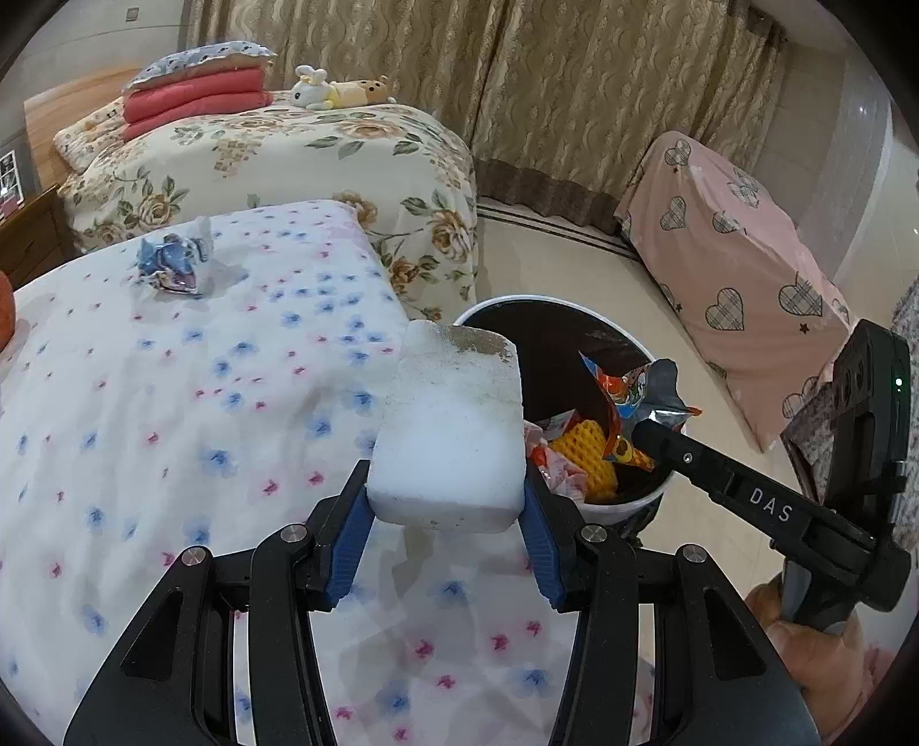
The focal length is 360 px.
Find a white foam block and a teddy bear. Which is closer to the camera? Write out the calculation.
White foam block: at (448, 465), depth ≈ 10.1 cm
Teddy bear: at (314, 92), depth ≈ 83.8 cm
Compare the depths: 10.1 < 83.8
Closer: white foam block
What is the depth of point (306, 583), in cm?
6.3
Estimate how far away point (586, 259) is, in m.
1.535
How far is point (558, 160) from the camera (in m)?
1.603
